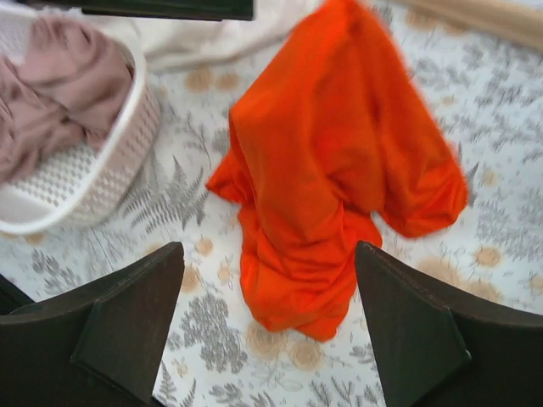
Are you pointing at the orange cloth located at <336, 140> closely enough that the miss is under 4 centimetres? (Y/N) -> N
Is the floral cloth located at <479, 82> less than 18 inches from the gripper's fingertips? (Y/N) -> Y
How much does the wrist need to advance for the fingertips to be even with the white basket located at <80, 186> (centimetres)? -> 13.5 centimetres
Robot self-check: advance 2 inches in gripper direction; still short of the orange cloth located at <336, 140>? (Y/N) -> Y
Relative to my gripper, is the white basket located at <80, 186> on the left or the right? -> left
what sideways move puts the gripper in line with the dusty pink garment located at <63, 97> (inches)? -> left 9.0 inches
